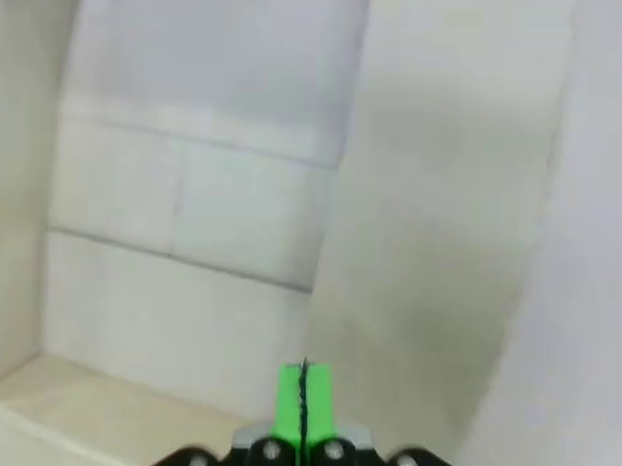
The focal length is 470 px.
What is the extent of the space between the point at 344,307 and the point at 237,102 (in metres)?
0.180

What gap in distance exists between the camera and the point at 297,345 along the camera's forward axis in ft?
1.174

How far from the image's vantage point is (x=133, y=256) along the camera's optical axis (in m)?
0.365

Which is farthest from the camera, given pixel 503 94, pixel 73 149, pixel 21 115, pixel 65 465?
pixel 73 149

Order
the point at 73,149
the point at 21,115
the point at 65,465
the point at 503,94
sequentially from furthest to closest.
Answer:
the point at 73,149 > the point at 21,115 > the point at 65,465 > the point at 503,94

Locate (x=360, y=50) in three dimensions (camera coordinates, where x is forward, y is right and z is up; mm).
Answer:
(317, 35, 128)

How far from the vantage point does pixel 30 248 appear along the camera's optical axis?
1.163 feet

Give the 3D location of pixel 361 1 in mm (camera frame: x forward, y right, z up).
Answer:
(310, 38, 164)

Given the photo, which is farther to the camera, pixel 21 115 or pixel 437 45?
pixel 21 115

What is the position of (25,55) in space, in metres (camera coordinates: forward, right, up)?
(0.293, -0.208, 0.137)

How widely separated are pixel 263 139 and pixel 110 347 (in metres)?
0.224

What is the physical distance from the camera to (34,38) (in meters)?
0.297

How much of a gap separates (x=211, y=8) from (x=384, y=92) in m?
0.188

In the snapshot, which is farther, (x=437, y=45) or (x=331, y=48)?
(x=331, y=48)

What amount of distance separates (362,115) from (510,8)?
8.7 centimetres

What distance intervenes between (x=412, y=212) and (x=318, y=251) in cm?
14.0

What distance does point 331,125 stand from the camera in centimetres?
32.9

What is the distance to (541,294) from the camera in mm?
324

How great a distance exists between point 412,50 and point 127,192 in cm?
25.1

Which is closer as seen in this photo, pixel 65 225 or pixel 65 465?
pixel 65 465

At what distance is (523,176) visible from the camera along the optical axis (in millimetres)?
193

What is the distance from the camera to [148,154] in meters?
0.351

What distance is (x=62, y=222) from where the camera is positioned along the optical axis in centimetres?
37.2
